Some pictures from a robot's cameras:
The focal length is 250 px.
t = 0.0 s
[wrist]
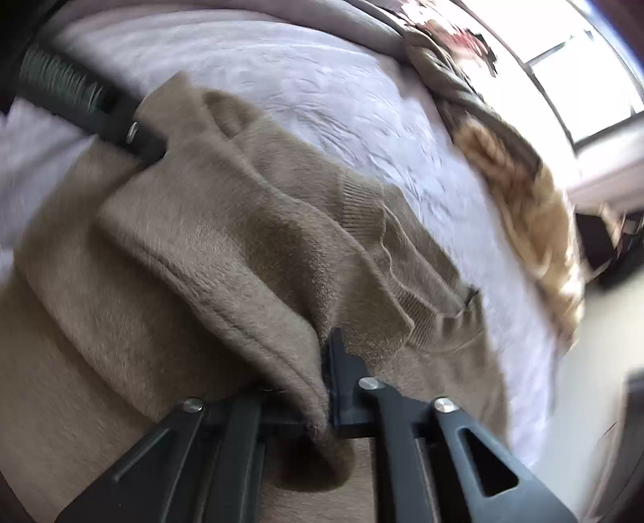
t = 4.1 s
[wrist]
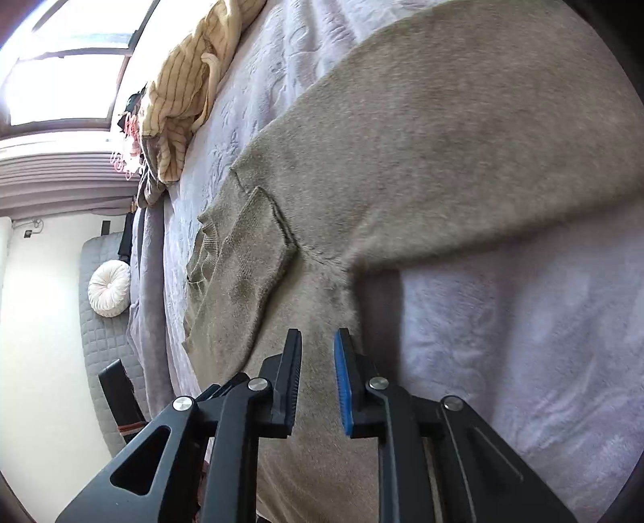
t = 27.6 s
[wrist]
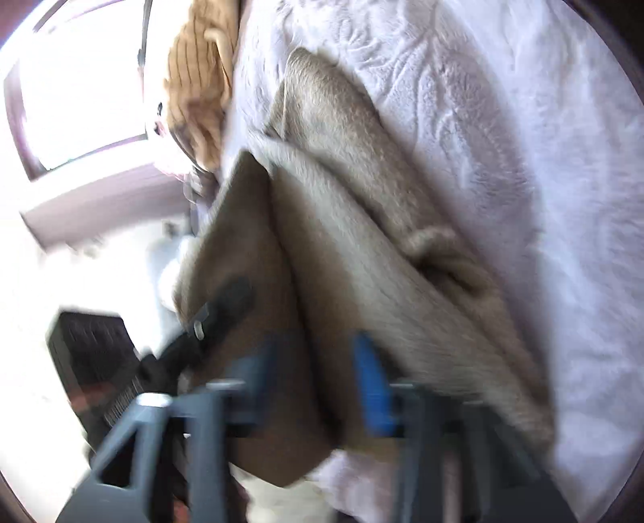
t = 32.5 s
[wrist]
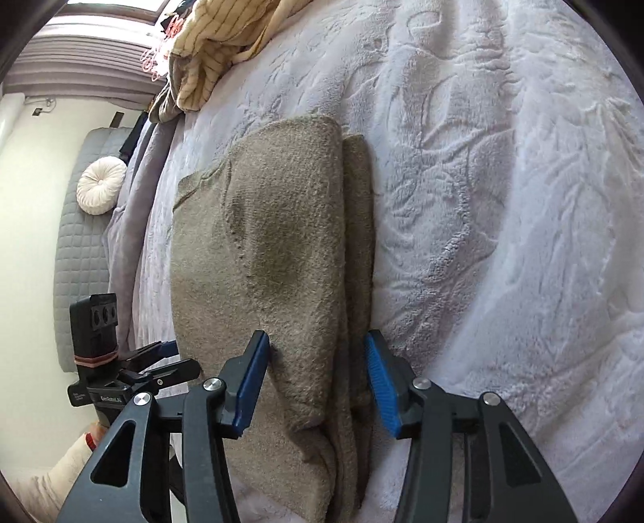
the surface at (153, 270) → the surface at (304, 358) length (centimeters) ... 50.0
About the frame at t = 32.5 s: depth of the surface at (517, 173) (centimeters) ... 6.2
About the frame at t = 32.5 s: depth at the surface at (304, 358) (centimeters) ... 10.4
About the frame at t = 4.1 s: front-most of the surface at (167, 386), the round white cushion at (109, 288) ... surface at (167, 386)
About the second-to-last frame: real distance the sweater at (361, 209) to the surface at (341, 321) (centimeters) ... 5.3
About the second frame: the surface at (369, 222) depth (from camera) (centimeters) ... 12.2
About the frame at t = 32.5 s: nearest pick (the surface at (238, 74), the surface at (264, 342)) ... surface at (264, 342)
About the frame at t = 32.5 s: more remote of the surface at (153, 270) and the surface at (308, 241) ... surface at (153, 270)
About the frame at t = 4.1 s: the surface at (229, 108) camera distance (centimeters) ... 25.4
